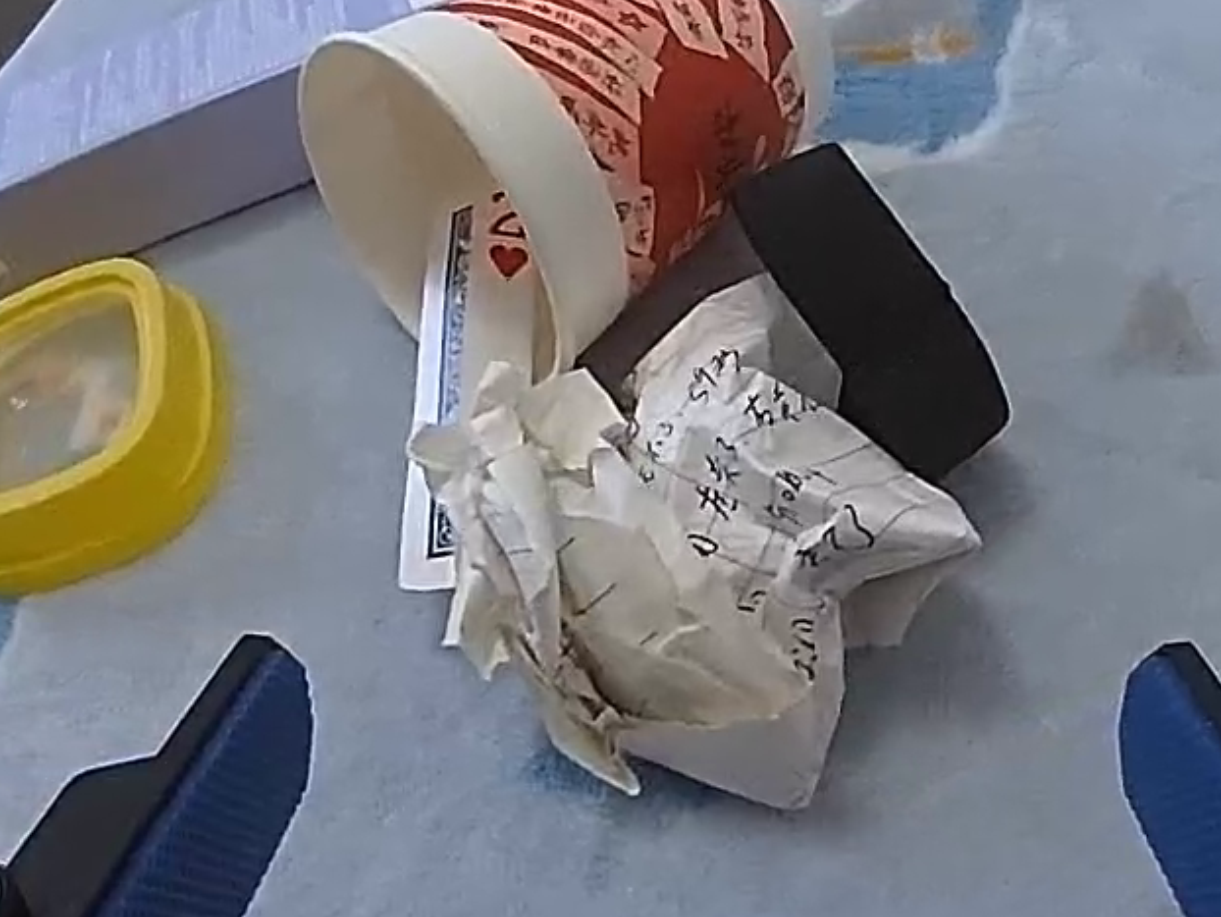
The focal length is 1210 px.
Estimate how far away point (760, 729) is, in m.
0.150
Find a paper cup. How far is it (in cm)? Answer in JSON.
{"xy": [613, 87], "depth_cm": 18.6}
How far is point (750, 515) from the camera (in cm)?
15.5
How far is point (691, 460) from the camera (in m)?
0.160
